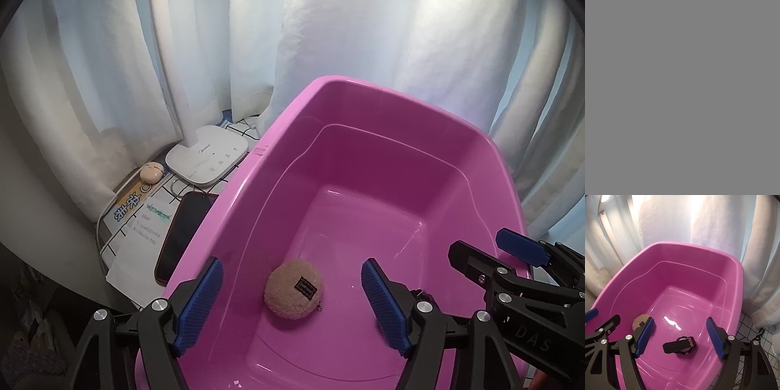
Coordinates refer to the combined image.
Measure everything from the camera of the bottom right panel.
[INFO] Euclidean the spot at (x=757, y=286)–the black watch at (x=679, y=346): 247 millimeters
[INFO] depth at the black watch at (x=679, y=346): 191 millimeters
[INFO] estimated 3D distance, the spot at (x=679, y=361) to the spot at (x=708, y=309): 194 millimeters
